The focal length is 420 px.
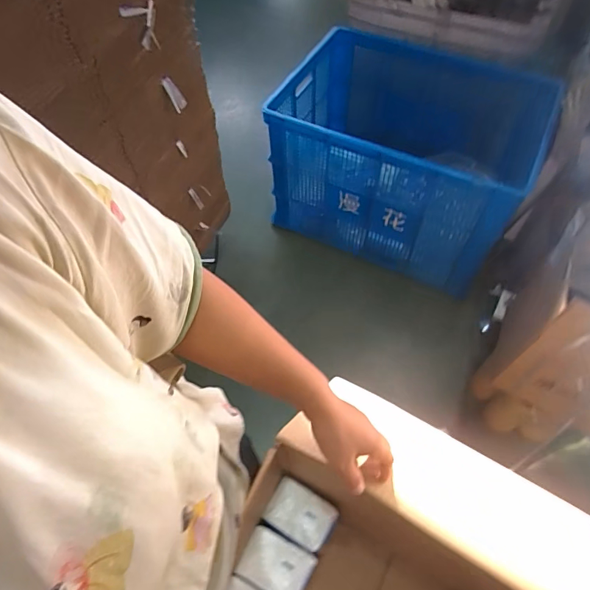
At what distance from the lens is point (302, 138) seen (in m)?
1.23

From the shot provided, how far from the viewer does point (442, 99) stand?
146.3 cm

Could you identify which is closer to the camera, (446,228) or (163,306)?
(163,306)

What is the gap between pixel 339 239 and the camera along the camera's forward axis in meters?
1.52

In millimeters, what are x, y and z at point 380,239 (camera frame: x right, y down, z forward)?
(289, -190, 1430)

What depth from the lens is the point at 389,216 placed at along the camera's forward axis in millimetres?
1338

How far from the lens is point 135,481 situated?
0.20 m

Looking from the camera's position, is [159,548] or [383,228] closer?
[159,548]

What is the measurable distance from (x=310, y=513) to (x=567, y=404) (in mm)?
704

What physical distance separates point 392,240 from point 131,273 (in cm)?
124.8

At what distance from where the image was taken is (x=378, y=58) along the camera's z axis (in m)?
1.44

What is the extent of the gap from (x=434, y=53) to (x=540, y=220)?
647 millimetres

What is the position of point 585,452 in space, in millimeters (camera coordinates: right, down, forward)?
(797, 432, 1154)

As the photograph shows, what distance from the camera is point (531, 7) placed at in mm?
1237

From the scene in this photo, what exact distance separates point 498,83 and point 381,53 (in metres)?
0.39

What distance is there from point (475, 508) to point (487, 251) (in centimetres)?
102.1

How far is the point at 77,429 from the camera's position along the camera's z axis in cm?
17.9

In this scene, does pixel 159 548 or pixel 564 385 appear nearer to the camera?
pixel 159 548

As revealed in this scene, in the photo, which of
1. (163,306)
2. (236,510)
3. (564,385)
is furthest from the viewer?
(564,385)

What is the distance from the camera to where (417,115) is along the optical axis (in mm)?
1527

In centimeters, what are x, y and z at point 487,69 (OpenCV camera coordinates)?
(61.8, -72.4, 135.1)

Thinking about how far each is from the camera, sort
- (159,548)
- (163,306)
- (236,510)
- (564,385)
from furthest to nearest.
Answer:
(564,385) > (236,510) > (163,306) > (159,548)

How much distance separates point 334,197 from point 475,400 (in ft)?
2.49
